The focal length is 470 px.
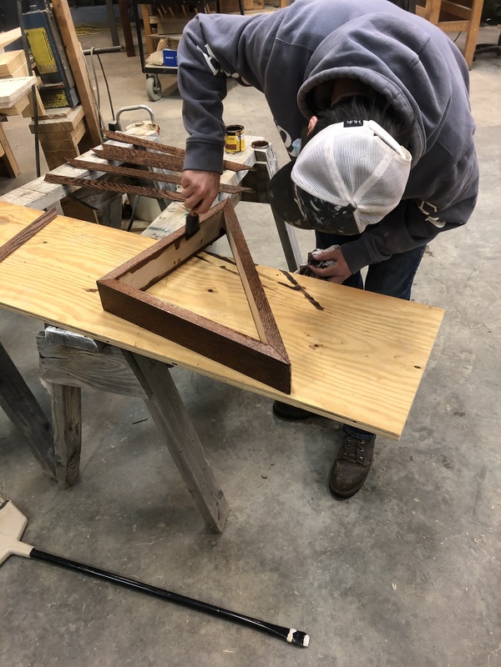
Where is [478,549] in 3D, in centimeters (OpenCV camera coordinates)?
(76, 72, 155)

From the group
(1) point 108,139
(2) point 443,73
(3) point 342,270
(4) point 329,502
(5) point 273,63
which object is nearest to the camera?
(2) point 443,73

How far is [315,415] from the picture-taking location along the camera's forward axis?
6.59 feet

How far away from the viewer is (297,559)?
1550mm

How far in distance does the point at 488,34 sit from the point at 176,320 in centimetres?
757

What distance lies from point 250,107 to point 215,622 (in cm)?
475

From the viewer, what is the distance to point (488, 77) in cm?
506

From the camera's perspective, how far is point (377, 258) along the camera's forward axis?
4.34 feet

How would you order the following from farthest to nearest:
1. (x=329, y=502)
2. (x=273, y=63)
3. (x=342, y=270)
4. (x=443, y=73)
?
(x=329, y=502), (x=342, y=270), (x=273, y=63), (x=443, y=73)

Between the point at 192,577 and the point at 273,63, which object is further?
the point at 192,577

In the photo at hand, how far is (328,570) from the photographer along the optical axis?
1521 millimetres

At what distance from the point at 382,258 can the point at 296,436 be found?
900 millimetres

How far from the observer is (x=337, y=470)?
171cm

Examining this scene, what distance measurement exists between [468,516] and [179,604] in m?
1.02

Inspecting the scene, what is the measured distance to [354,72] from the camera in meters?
0.76

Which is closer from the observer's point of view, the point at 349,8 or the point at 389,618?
the point at 349,8

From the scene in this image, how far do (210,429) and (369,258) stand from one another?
1033 millimetres

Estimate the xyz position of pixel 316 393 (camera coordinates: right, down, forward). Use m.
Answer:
(0.14, 0.12, 0.95)

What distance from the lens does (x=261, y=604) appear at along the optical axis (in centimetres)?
145

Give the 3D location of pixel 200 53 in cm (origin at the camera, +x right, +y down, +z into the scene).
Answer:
(-13, -75, 125)

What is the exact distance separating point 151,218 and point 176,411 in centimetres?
177

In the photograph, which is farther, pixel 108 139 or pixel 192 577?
pixel 108 139

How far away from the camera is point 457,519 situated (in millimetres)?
1629
